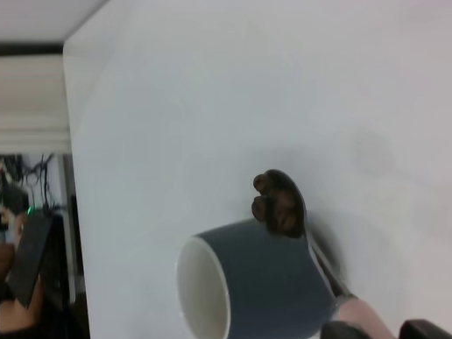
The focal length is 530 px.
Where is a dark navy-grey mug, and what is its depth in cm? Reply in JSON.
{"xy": [254, 291], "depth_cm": 32.5}
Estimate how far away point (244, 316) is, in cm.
32.3
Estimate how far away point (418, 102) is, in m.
0.288
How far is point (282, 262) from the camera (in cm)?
33.9
